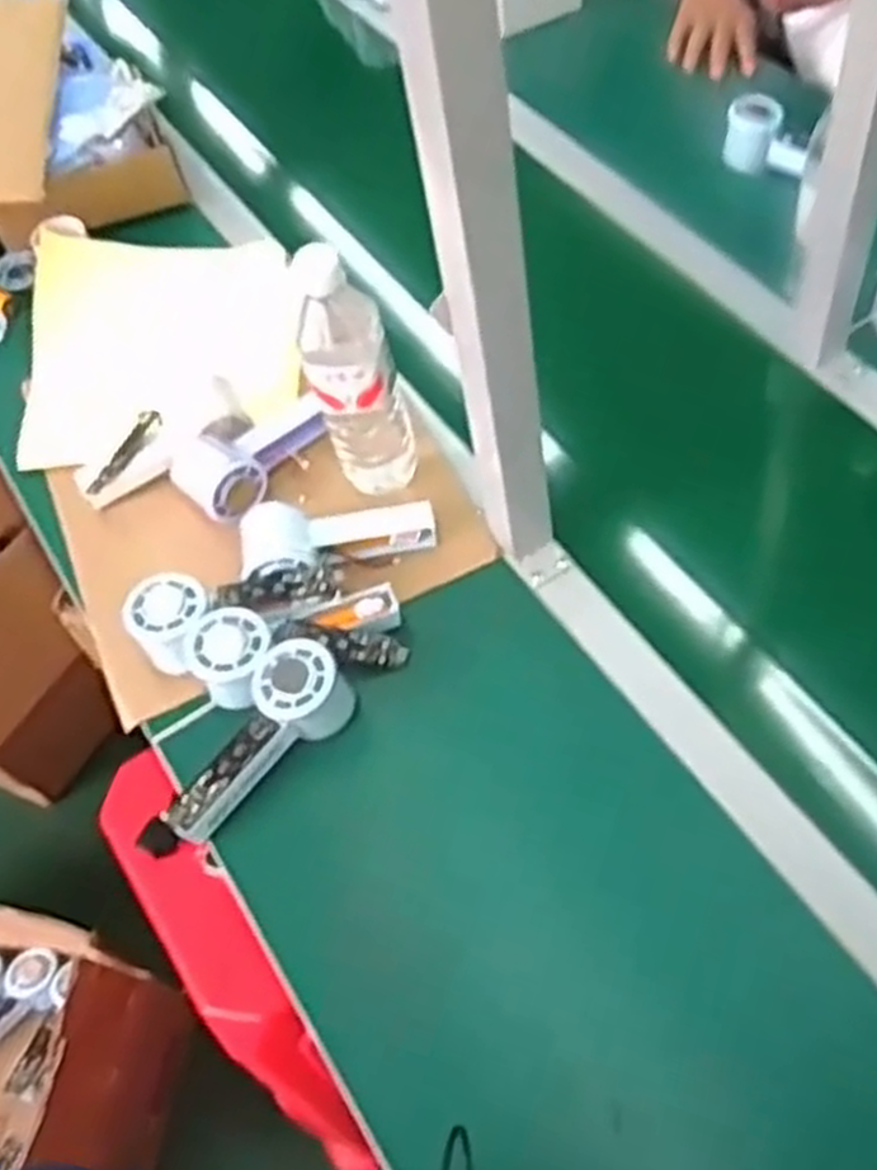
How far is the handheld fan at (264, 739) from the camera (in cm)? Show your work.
Opposite edges: (313, 639), (157, 858)
True span ≈ 18.7 cm
Apparent span = √((313 − 157)² + (858 − 639)²) = 269 px
Focal length ≈ 990 px
Depth = focal length × true span / apparent span = 990 × 18.7 / 269 = 68.8 cm
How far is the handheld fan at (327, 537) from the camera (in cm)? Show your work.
Opposite edges: (240, 543), (433, 513)
True span ≈ 15.5 cm
Apparent span = √((433 − 240)² + (543 − 513)²) = 195 px
Depth = focal length × true span / apparent span = 990 × 15.5 / 195 = 78.7 cm
